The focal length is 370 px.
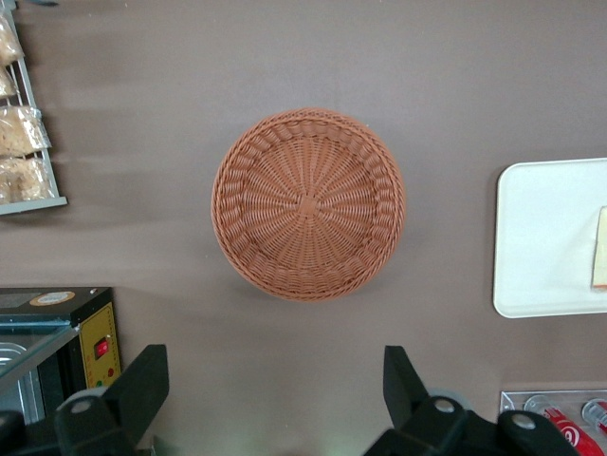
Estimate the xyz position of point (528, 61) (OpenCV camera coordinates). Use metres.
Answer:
(0.344, -0.265, 0.564)

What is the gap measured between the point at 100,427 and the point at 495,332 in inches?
27.20

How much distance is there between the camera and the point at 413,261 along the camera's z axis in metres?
0.628

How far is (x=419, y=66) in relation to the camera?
56.8 cm

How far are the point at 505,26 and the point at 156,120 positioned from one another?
0.559 metres

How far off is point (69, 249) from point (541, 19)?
0.843 m

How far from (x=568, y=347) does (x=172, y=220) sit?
0.733 meters

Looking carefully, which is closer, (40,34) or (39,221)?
(40,34)

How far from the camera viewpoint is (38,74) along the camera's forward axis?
577mm

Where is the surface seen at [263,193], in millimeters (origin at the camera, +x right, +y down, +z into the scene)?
(-69, -64, 595)

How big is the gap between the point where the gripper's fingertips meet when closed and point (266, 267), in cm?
44.3

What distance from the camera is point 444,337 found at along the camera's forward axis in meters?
0.654

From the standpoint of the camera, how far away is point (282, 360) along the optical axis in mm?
666

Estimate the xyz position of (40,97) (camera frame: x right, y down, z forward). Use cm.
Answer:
(-42.4, -21.6, 58.3)

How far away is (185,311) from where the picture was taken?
25.61 inches

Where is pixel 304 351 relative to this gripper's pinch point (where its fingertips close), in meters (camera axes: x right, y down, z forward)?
(0.010, 0.160, 0.499)

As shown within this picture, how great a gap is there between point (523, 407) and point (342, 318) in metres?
0.380

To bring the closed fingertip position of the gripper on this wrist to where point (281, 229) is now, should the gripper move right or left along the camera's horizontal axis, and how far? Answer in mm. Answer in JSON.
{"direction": "left", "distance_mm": 29}

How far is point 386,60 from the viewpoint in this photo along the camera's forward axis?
56.7 centimetres

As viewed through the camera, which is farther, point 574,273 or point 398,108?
point 574,273

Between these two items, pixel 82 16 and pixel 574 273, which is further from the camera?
pixel 574 273

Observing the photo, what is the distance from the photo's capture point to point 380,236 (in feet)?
1.910

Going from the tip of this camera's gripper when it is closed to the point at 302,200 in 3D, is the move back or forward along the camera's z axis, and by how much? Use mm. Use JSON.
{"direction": "forward", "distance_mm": 430}

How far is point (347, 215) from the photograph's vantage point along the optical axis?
59.9cm

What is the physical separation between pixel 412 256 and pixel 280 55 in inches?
15.31
